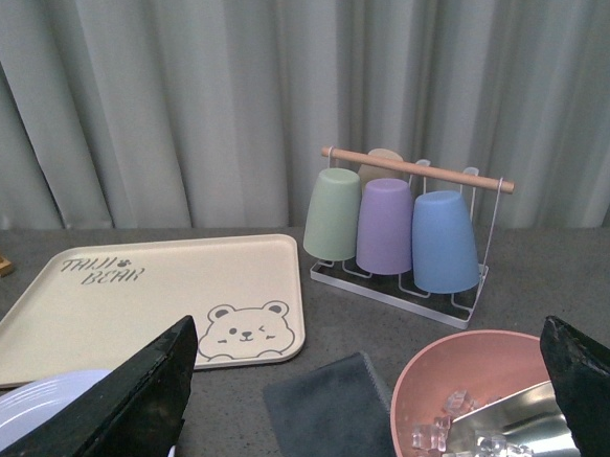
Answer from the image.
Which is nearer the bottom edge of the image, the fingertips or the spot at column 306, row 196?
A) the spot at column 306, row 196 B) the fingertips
B
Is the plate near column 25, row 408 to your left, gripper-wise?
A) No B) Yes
B
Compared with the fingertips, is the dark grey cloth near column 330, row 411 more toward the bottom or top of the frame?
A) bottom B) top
A
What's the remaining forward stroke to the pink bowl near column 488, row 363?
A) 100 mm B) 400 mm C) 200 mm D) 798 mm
C
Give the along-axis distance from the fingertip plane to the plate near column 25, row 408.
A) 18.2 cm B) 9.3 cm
A
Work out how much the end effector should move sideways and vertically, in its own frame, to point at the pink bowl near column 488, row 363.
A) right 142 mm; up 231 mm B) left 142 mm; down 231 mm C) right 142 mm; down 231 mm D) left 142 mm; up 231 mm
C
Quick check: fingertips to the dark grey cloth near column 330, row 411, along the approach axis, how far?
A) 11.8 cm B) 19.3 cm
B
